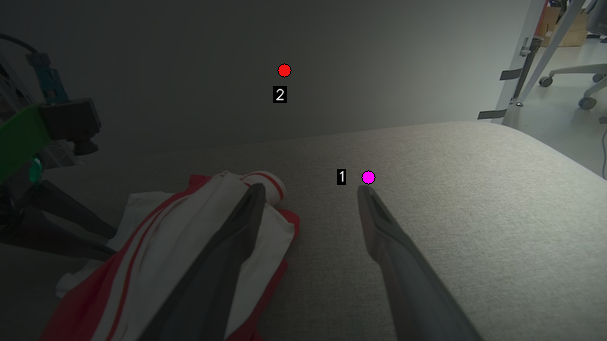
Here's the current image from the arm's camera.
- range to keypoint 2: 469 millimeters.
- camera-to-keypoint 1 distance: 258 millimeters.
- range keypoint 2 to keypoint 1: 315 millimeters.
